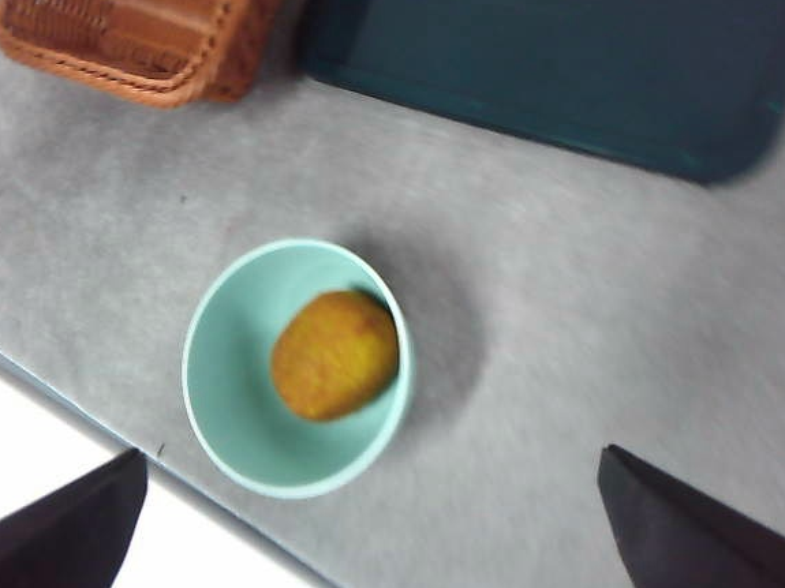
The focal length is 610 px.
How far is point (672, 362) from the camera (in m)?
0.280
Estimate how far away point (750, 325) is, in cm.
27.1
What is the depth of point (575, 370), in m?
0.295
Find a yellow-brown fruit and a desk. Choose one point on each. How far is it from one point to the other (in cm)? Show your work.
Yellow-brown fruit: at (333, 355), depth ≈ 29.1 cm
Desk: at (541, 401), depth ≈ 29.8 cm
Difference across the image ≈ 10.3 cm
Depth difference = 29.8 - 29.1 = 0.7 cm
Straight-line distance = √(difference across the image² + depth difference²) = √(10.3² + 0.7²) = 10.3 cm
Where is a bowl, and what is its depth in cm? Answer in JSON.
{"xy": [219, 401], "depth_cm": 31.7}
